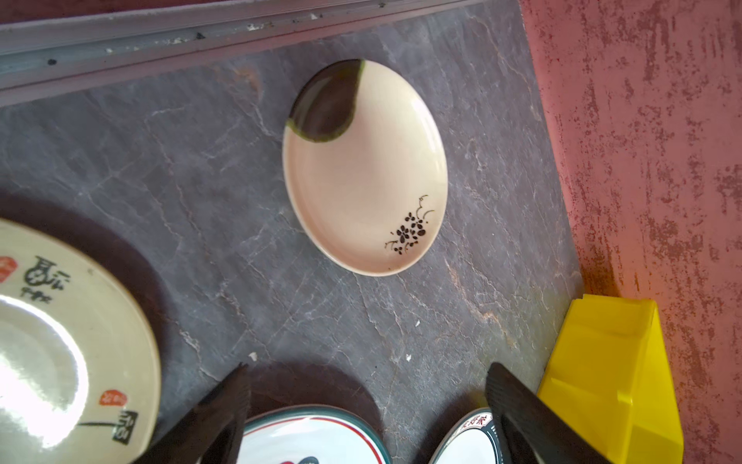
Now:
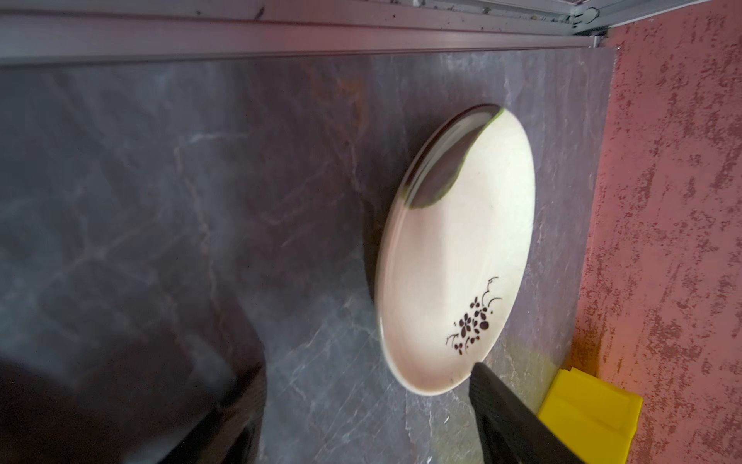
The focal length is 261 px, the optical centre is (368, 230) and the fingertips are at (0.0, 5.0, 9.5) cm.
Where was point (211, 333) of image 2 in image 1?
[185, 223]
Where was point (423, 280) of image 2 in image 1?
[345, 196]
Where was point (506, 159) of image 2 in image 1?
[396, 99]
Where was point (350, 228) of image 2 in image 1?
[269, 159]
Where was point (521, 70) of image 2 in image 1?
[397, 35]
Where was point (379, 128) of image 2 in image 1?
[274, 93]
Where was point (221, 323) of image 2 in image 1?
[190, 217]
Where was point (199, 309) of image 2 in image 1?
[175, 208]
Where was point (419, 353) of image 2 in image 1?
[356, 250]
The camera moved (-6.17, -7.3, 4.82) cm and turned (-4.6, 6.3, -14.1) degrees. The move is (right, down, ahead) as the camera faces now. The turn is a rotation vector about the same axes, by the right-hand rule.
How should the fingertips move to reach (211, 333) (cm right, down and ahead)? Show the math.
In image 1: (185, 223)
Lens distortion: small
With the camera's turn undone = (185, 223) rotated by (4.6, -6.3, 14.1) degrees = (147, 148)
Disparity in y = 148 - 333 = -185 px
Pixels from centre = 148 - 230 = -82 px
Depth = (focal length * move down - pixels from centre * move ahead) / disparity = (261 * (-7.3) - (-82) * 4.82) / (-185) = (-1905.3 - (-395.24)) / (-185) = -1510.06 / (-185) = 8.2 cm
Right of the camera: about -5.0 cm
Down from the camera: about 3.1 cm
From the fingertips = (right, down, depth) - fingertips = (-5.0, 3.1, 8.2) - (0.0, 5.0, 9.5) = (-5.0, -1.9, -1.3) cm
Between the fingers? no
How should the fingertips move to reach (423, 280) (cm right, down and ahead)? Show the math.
In image 1: (345, 196)
Lens distortion: small
With the camera's turn undone = (345, 196) rotated by (4.6, -6.3, 14.1) degrees = (327, 166)
Disparity in y = 166 - 280 = -114 px
Pixels from centre = 166 - 230 = -64 px
Depth = (focal length * move down - pixels from centre * move ahead) / disparity = (261 * (-7.3) - (-64) * 4.82) / (-114) = (-1905.3 - (-308.48)) / (-114) = -1596.82 / (-114) = 14.0 cm
Right of the camera = (x - centre x) * depth / focal length = (423 - 368) * 14.0 / 261 = 3.0 cm
Down from the camera = (y - centre y) * depth / focal length = (280 - 230) * 14.0 / 261 = 2.7 cm
From the fingertips = (right, down, depth) - fingertips = (3.0, 2.7, 14.0) - (0.0, 5.0, 9.5) = (3.0, -2.3, 4.5) cm
Between the fingers? no
